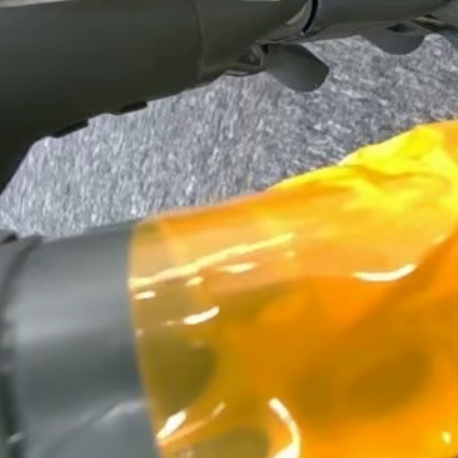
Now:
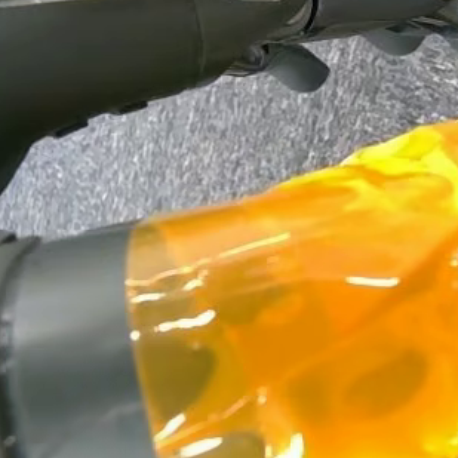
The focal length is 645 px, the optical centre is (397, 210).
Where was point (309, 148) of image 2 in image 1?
[214, 145]
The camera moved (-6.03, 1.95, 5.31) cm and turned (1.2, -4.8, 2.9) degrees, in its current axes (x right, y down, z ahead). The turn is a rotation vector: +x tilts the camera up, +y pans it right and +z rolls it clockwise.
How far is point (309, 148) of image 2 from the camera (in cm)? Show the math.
Same point in image 1: (214, 145)
Lens distortion: small
Without the rotation = (214, 145) rotated by (-1.2, 4.8, -2.9) degrees = (269, 168)
Parallax in x = 269 - 309 = -40 px
Pixels from centre = 269 - 397 = -128 px
Depth = (focal length * move right - pixels from centre * move ahead) / parallax = (645 * (-6.03) - (-128) * 5.31) / (-40) = (-3889.35 - (-679.68)) / (-40) = -3209.67 / (-40) = 80.2 cm
